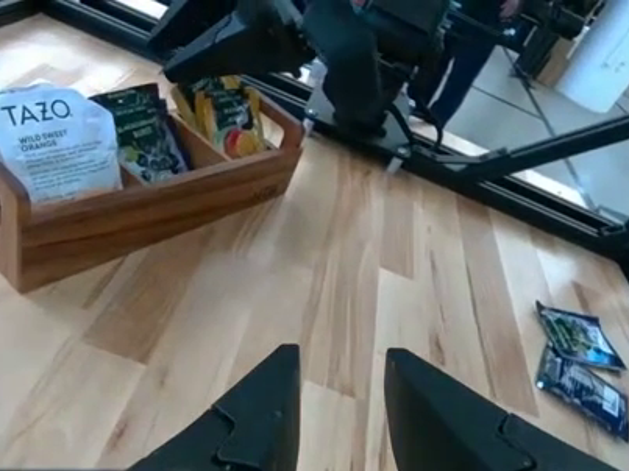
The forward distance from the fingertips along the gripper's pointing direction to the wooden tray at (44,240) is 16.6 cm.
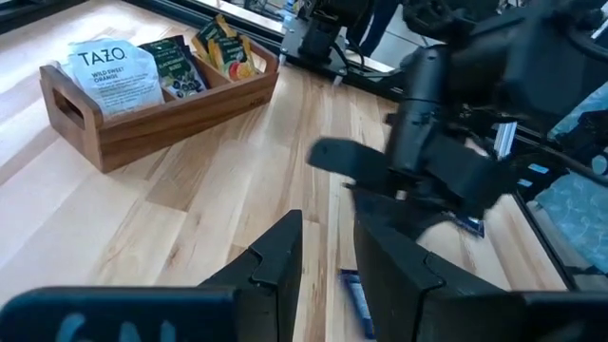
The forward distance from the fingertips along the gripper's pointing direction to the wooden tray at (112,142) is 15.5 cm.
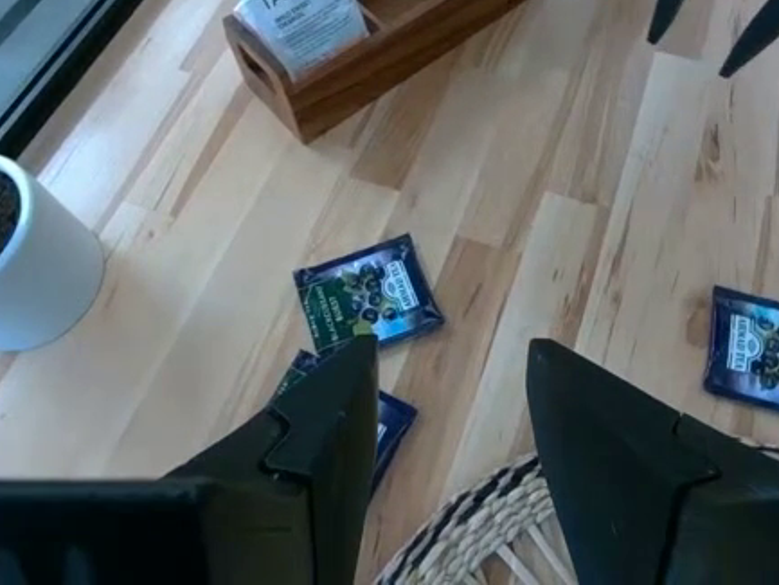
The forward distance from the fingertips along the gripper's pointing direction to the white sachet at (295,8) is 30.5 cm.
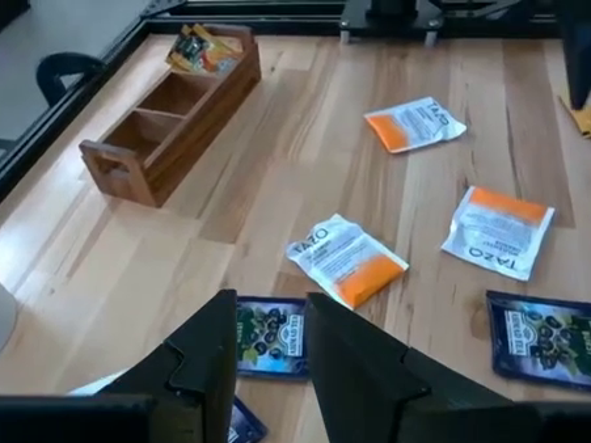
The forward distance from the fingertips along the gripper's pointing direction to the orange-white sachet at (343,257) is 22.6 cm.
